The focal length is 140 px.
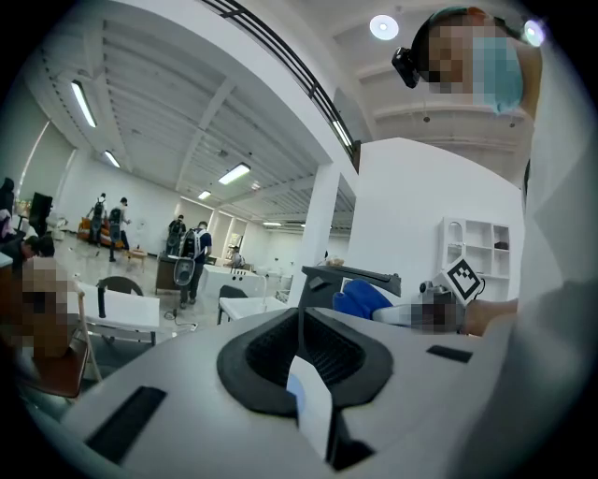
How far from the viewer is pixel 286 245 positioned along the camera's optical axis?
562.8cm

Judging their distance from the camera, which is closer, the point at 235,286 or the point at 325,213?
the point at 325,213

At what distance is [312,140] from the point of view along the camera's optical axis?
141.3 cm

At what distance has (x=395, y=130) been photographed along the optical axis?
3.412 meters

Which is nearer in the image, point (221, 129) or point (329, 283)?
point (329, 283)

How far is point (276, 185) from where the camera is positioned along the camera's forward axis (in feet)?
10.354

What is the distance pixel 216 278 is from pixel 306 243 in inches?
100.02

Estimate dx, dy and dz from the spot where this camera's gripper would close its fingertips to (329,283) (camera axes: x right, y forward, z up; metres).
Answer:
(0.186, 0.765, -0.238)

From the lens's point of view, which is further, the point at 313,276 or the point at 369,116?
the point at 369,116

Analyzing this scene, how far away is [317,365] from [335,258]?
1.089 metres

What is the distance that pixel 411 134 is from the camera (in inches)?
124.87

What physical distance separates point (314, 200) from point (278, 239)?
4.133 m

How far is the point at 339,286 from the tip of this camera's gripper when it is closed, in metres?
0.808

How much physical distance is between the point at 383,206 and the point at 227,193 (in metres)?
4.430

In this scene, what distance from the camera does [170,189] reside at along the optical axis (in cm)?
367.5

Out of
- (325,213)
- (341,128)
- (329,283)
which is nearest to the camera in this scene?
(329,283)

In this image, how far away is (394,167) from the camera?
2.118 metres

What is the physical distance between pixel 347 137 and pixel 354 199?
1.334 metres

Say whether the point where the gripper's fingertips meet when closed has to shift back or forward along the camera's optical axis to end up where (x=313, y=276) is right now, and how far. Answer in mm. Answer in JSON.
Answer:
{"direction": "forward", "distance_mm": 847}

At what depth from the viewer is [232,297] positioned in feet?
5.176

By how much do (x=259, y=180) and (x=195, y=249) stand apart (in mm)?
2009

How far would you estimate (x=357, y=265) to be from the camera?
2121 millimetres

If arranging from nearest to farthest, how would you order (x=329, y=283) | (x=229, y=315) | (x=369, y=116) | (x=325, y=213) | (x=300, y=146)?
1. (x=329, y=283)
2. (x=229, y=315)
3. (x=325, y=213)
4. (x=300, y=146)
5. (x=369, y=116)

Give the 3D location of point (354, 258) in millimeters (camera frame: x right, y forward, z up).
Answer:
(888, 2166, -320)

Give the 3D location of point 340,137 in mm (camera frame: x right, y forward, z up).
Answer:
(766, 2233, 1885)

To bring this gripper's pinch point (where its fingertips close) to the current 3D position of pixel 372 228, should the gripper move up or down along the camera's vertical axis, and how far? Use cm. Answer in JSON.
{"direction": "up", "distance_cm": 21.5}

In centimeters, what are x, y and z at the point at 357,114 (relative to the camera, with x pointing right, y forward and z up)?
(148.8, 277.1, 317.9)
